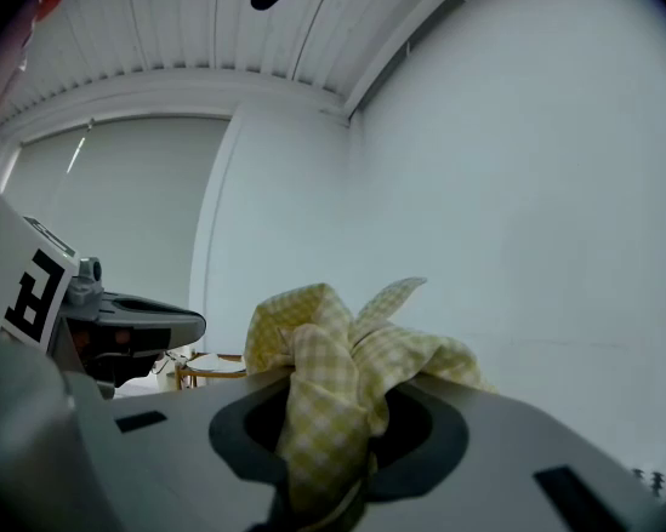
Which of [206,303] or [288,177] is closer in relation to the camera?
[206,303]

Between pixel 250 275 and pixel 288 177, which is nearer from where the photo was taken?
pixel 250 275

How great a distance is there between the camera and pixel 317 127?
1.328 metres

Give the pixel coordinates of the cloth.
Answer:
[331, 383]

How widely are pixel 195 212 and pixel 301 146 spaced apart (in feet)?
3.012

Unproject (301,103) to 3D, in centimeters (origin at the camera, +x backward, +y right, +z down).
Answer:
(-128.6, -29.5, -141.1)

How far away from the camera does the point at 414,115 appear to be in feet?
2.595

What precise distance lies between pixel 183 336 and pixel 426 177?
0.934 meters

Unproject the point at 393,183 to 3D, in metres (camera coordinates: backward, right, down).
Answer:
(-0.936, 0.332, -0.462)

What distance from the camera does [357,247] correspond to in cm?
120.9

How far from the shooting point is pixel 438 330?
1.935ft

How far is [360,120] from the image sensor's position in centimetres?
137.7

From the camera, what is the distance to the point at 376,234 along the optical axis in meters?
1.029

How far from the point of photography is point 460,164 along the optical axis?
0.561 metres

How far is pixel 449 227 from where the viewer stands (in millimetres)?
605

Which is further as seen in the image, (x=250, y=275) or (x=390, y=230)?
(x=250, y=275)

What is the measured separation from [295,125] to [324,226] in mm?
889

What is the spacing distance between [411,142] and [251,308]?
130.1 cm
